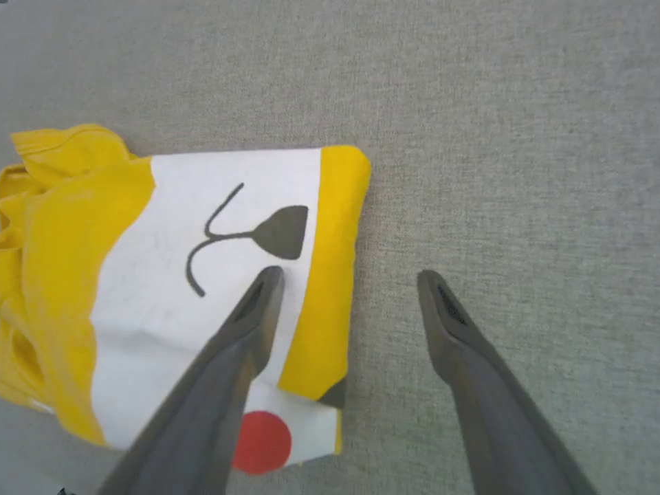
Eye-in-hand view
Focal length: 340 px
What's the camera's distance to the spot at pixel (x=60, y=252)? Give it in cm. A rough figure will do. Close to 15 cm.
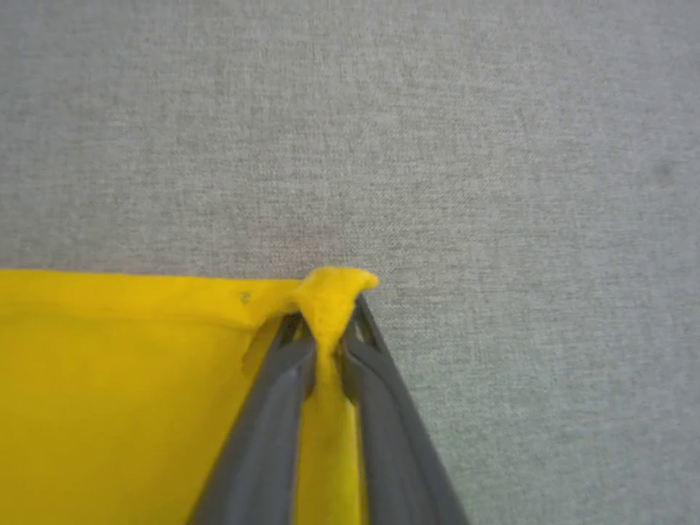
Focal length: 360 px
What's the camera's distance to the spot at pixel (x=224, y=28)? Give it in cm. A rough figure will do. Close to 11 cm.
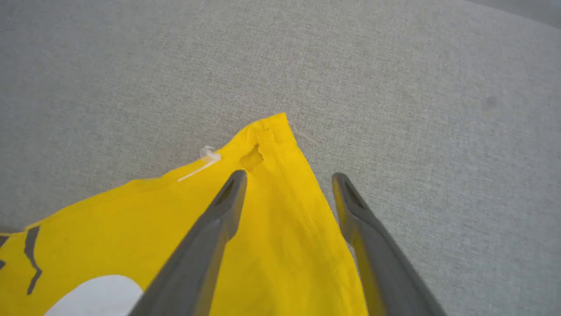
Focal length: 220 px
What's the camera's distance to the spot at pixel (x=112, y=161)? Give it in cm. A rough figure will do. Close to 15 cm.
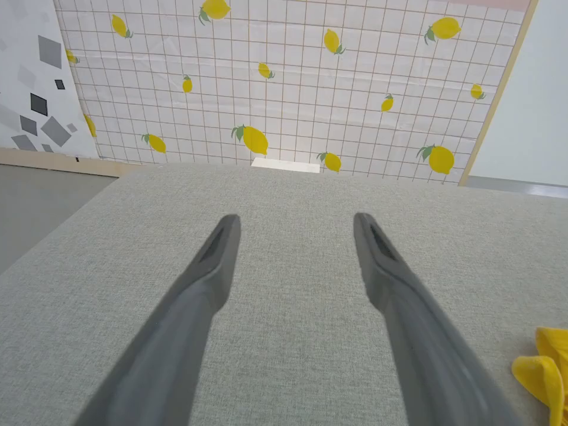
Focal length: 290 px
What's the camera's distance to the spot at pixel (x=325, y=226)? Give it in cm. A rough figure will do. Close to 30 cm.
